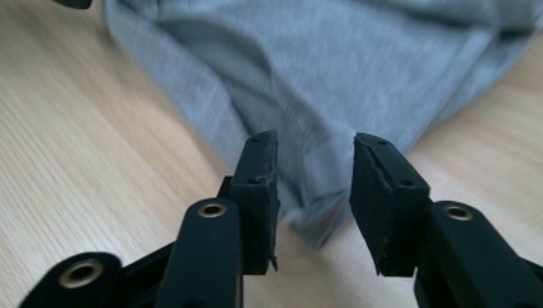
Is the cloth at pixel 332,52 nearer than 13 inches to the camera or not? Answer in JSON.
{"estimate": true}

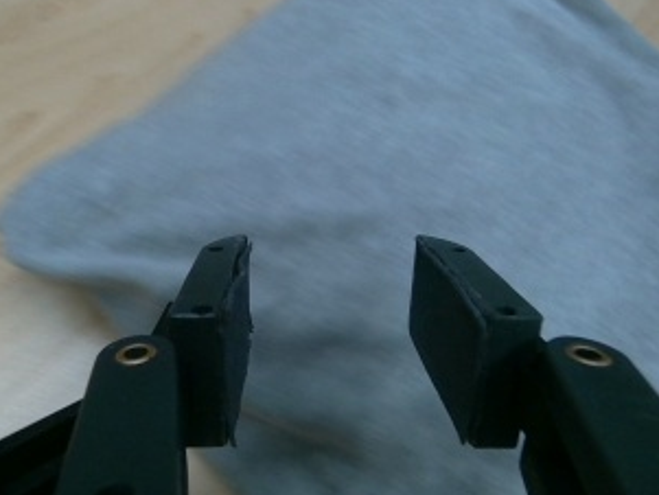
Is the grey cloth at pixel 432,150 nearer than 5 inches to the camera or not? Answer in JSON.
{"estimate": false}

